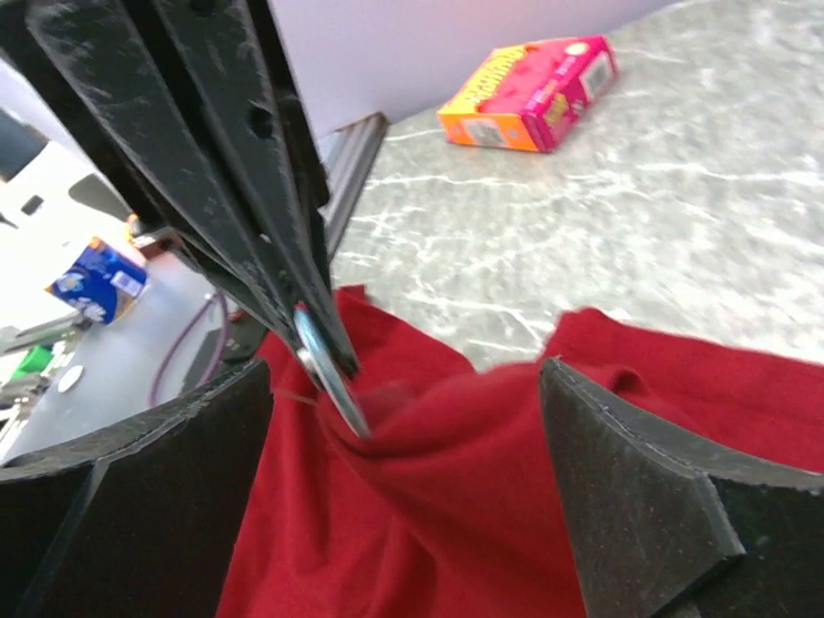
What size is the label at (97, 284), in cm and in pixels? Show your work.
Real span ≈ 10.0 cm
Edges: (80, 310), (119, 253)
Span in the image = sqrt((119 - 80)^2 + (310 - 253)^2) = 69 px
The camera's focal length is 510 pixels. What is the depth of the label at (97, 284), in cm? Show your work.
Distance = focal length * real span / span in the image = 510 * 10.0 / 69 = 73.9 cm
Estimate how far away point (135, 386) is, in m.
0.593
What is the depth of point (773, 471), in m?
0.068
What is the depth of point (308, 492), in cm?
33.9
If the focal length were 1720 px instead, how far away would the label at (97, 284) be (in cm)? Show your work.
Distance = focal length * real span / span in the image = 1720 * 10.0 / 69 = 249.3 cm
